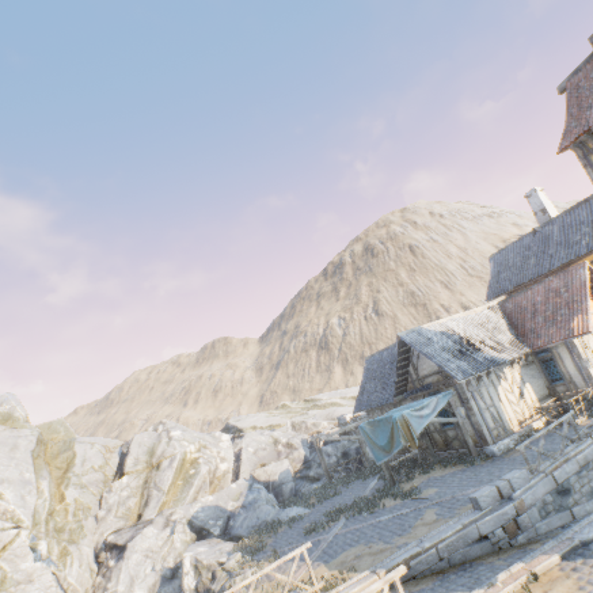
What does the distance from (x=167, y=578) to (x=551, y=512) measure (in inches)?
679

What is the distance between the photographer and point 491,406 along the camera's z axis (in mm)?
19199

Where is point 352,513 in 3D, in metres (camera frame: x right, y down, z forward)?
(2.39, 9.15, 18.08)

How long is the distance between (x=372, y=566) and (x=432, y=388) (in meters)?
10.3

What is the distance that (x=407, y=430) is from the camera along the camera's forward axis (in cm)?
1763

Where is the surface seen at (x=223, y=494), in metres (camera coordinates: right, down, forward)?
(-4.08, 11.26, 24.70)

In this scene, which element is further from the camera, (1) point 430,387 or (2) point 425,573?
(1) point 430,387

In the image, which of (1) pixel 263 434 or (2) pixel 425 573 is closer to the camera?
(2) pixel 425 573

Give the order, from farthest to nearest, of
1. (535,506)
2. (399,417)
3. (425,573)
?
(399,417), (535,506), (425,573)

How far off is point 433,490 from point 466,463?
2443 millimetres

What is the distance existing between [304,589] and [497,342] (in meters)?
15.0

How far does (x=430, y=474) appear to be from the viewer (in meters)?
19.3

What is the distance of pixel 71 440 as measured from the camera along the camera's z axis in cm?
2919

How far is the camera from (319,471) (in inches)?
1087

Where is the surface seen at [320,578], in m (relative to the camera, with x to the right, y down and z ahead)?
(0.75, 8.25, 12.58)

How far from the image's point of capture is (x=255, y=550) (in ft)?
58.4

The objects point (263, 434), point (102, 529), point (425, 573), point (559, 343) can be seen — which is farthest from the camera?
point (263, 434)

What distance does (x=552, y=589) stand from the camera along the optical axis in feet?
25.3

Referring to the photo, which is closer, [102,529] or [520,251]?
[102,529]

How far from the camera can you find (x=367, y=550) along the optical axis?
13333 millimetres

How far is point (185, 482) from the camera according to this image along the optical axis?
25890mm

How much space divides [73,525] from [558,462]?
23.7 meters

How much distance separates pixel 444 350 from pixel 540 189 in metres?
14.6
